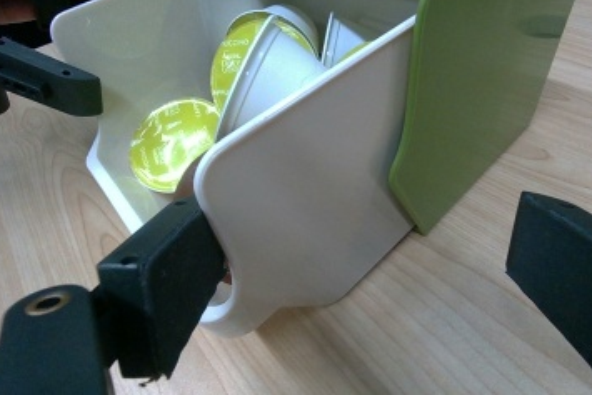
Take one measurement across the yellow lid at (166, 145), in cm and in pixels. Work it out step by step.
True size ≈ 5.0 cm
Edges: (140, 178), (204, 100)
Apparent size = sqrt((204 - 140)^2 + (178 - 100)^2) = 101 px
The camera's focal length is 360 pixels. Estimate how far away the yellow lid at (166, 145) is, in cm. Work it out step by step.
Distance from the camera = focal length * true size / apparent size = 360 * 5.0 / 101 = 17.8 cm
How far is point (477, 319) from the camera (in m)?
0.158
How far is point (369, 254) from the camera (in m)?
0.164
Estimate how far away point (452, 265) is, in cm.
17.6
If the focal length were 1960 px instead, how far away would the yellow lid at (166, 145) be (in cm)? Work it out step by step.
Distance from the camera = focal length * true size / apparent size = 1960 * 5.0 / 101 = 97.0 cm
